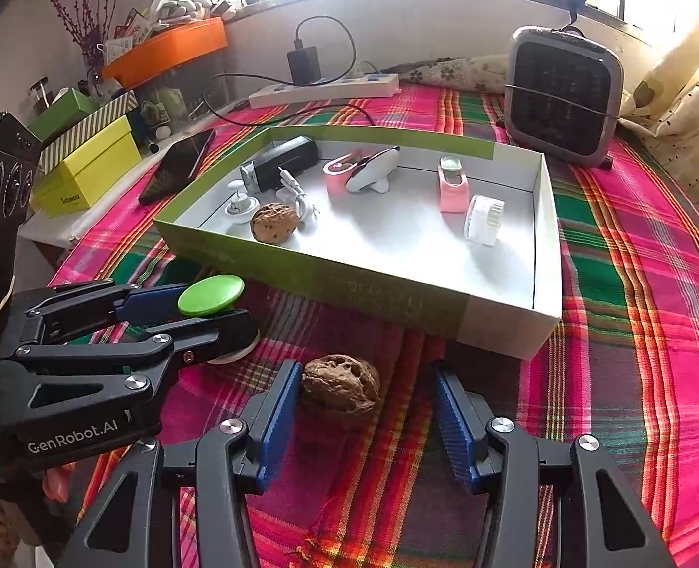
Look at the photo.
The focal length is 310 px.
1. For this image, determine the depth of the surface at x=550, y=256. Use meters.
About 0.12 m
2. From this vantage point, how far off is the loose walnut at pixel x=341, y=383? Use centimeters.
About 10 cm
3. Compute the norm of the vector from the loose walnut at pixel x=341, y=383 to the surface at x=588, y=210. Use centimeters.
About 23 cm
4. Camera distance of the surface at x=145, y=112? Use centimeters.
About 46 cm
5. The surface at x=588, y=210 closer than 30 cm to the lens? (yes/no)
Yes
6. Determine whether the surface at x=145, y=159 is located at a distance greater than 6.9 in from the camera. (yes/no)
Yes
